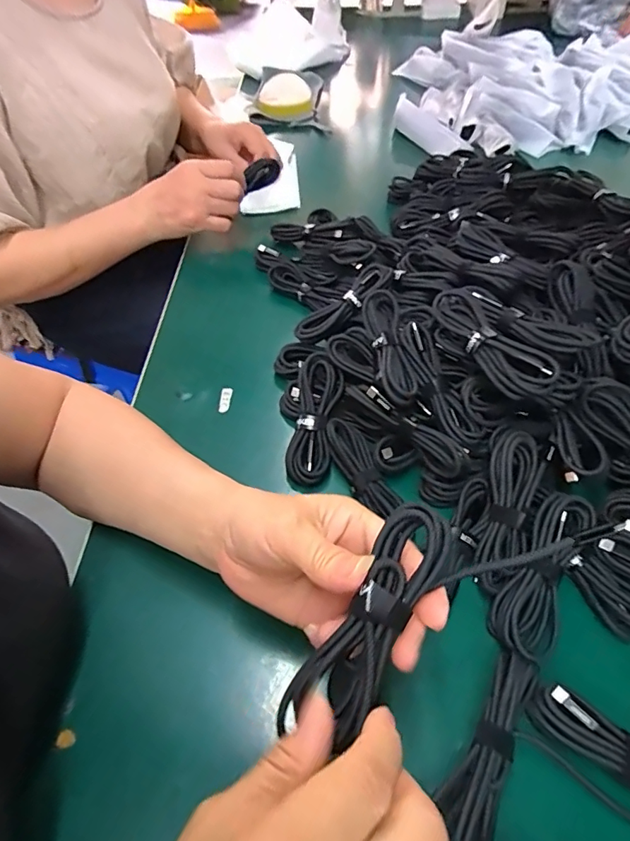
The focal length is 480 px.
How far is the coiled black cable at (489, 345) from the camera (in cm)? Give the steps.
Edges: (435, 297), (546, 393)
Actual size ≈ 11.1 cm
Apparent size = √((546 - 435)² + (393 - 297)²) = 147 px
Distance from the camera = focal length × actual size / apparent size = 480 × 11.1 / 147 = 36.2 cm
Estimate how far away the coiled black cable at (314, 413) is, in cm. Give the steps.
Edges: (324, 354), (300, 488)
Actual size ≈ 11.5 cm
Apparent size = √((324 - 300)² + (488 - 354)²) = 136 px
Distance from the camera = focal length × actual size / apparent size = 480 × 11.5 / 136 = 40.6 cm
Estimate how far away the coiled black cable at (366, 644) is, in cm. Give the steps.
Edges: (415, 504), (279, 737)
Actual size ≈ 11.5 cm
Apparent size = √((415 - 279)² + (737 - 504)²) = 270 px
Distance from the camera = focal length × actual size / apparent size = 480 × 11.5 / 270 = 20.4 cm
